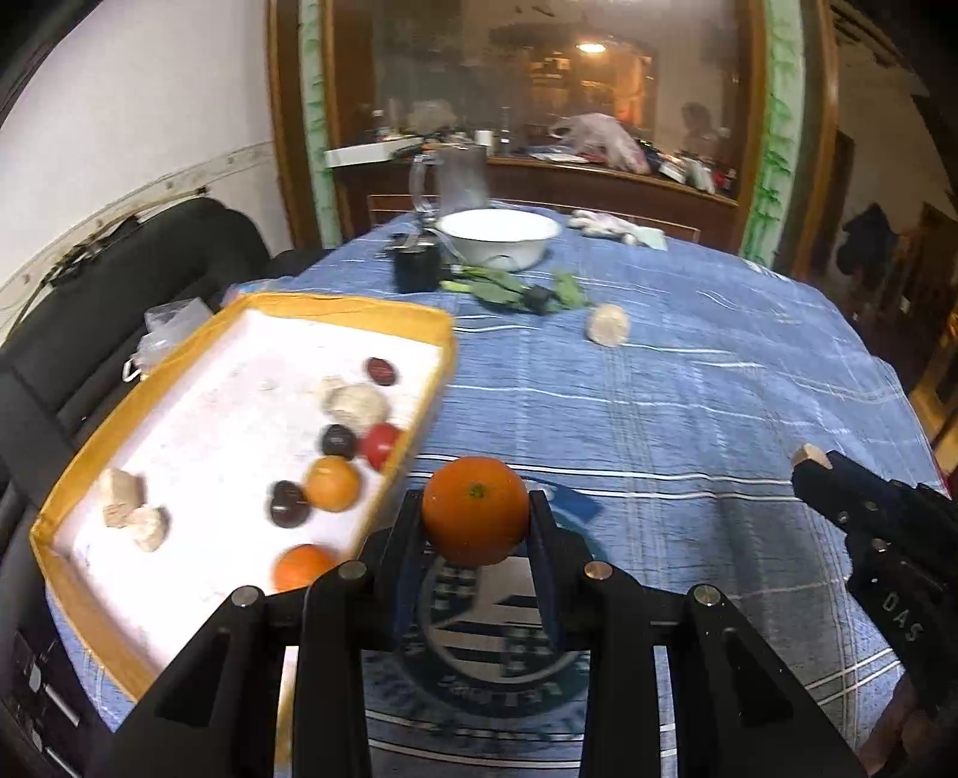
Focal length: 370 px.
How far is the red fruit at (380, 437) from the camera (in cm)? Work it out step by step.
Real size ≈ 2.6 cm
Edge pixels: (367, 461), (390, 423)
Apparent size = sqrt((390 - 367)^2 + (461 - 423)^2) = 44 px
Depth = focal length * real size / apparent size = 370 * 2.6 / 44 = 21.9 cm
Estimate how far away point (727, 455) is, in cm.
22.5
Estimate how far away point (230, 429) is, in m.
0.233
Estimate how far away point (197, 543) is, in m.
0.166
